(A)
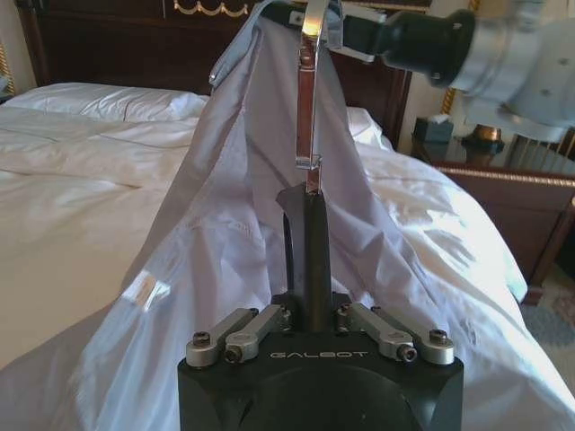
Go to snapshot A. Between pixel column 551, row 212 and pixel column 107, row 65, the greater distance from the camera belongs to pixel column 107, row 65.
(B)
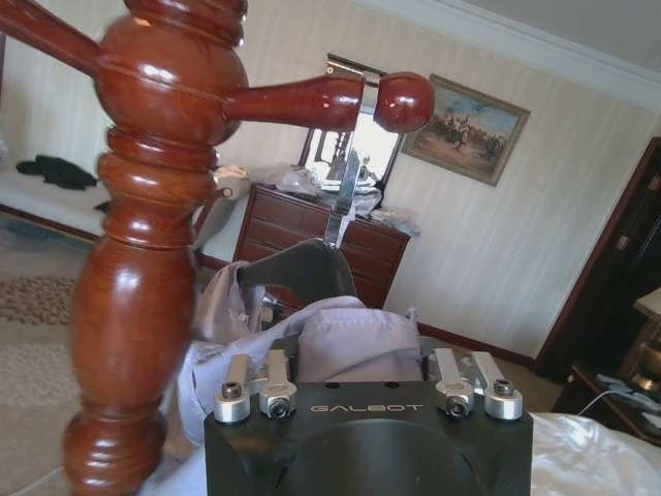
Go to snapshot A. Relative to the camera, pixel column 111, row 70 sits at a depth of 180 cm.
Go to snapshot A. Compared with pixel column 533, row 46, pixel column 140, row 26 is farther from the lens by 139 cm.
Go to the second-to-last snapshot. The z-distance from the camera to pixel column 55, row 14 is 171 cm.
